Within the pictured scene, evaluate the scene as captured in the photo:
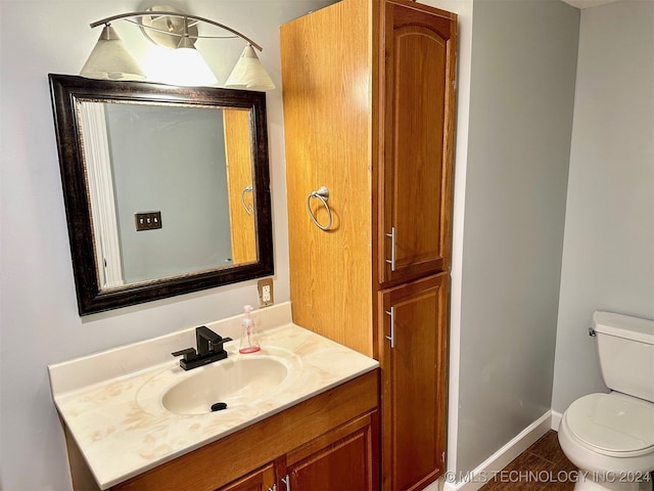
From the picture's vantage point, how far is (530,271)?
7.29ft

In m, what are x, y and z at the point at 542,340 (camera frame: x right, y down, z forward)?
(1.15, 0.50, 2.41)

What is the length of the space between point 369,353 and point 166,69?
1.22 metres

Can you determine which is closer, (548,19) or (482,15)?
(482,15)

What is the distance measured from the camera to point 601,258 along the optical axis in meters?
2.30

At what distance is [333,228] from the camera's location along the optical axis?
1718 millimetres

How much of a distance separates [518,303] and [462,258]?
0.54 meters

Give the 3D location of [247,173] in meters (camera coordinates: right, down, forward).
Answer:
(-0.31, -0.28, 1.78)

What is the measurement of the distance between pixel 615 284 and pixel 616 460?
2.90 feet

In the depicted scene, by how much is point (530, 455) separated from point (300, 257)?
1667 millimetres

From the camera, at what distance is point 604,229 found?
2277 mm

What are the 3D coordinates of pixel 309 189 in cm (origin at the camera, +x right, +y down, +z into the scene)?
(-7, -22, 178)

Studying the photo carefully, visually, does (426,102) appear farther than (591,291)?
No

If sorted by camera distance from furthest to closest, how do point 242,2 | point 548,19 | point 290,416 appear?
point 548,19 > point 242,2 > point 290,416

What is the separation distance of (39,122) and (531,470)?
259 cm

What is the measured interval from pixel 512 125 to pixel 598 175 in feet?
2.20

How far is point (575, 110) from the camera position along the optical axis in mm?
2287

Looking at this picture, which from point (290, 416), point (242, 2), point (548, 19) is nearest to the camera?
point (290, 416)

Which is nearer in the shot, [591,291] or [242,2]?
[242,2]

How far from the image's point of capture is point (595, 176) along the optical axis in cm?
227

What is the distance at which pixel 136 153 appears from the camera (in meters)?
1.52

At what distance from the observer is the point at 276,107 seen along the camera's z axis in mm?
1837

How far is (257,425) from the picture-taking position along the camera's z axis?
132 centimetres
